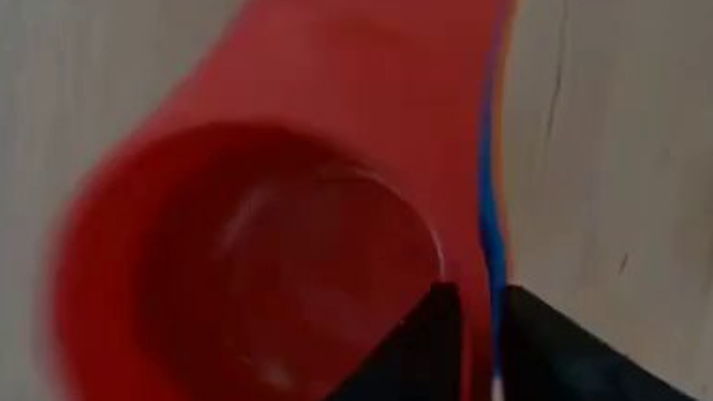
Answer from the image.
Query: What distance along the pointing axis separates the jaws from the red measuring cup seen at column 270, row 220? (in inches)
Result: 1.5 inches
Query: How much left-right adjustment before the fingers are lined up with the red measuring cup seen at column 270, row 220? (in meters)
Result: left by 0.049 meters
